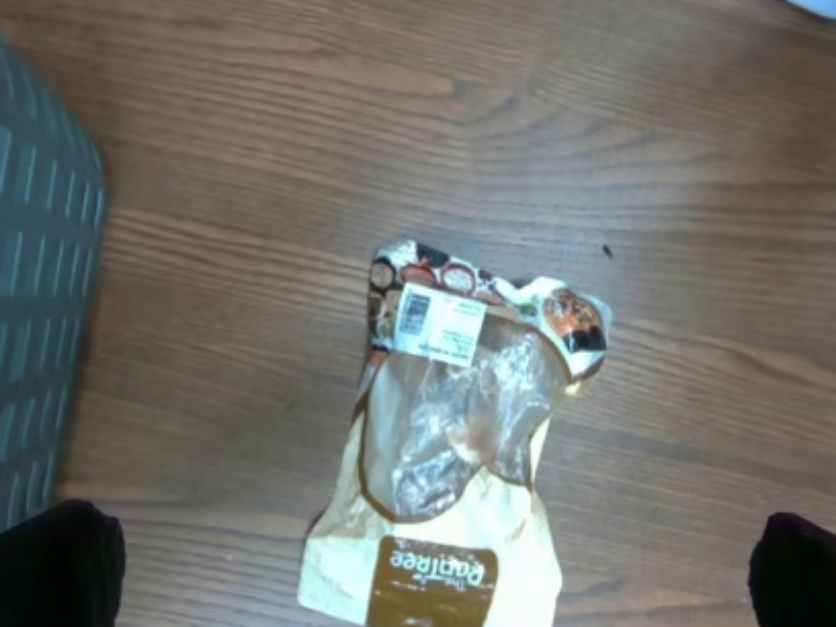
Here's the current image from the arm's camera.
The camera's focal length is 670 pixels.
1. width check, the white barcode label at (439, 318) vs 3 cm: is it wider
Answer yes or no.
Yes
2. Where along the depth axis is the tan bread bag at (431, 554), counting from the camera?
37.4 cm
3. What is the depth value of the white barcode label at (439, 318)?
37.8 cm
